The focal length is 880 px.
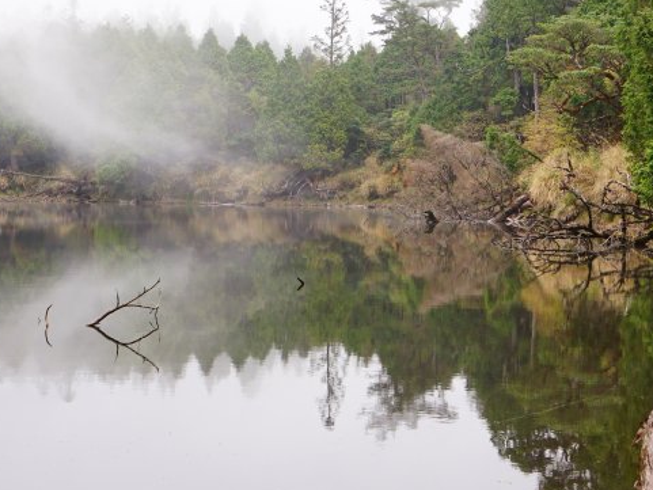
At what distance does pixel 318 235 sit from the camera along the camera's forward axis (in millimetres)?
35599

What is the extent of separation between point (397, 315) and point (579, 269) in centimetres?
834

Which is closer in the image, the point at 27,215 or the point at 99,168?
the point at 27,215

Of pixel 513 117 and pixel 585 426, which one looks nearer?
pixel 585 426

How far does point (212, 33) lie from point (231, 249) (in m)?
53.5

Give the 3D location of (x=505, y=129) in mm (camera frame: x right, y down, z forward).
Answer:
(8831, -5744, 43673)

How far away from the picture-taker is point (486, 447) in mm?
7742

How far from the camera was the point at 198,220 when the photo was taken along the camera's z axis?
1786 inches

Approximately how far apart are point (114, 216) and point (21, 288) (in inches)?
1241

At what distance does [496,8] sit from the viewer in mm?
47286

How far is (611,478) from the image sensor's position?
678 cm

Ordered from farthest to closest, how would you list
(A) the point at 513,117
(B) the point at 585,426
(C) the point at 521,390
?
(A) the point at 513,117, (C) the point at 521,390, (B) the point at 585,426

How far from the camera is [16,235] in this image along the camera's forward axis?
33401 mm

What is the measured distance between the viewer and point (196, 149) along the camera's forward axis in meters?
68.9

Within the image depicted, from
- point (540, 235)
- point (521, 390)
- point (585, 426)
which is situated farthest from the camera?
point (540, 235)

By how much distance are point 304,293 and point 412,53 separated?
5232 centimetres

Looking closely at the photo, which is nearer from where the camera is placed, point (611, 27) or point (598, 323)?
point (598, 323)

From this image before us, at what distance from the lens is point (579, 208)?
99.0 ft

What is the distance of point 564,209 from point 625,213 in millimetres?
6163

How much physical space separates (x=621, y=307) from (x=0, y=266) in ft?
49.1

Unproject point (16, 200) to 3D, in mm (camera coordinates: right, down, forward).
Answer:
(-25072, -3635, 70033)

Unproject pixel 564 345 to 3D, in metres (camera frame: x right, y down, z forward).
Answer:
(3.15, 1.32, 12.02)

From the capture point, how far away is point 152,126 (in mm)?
68393
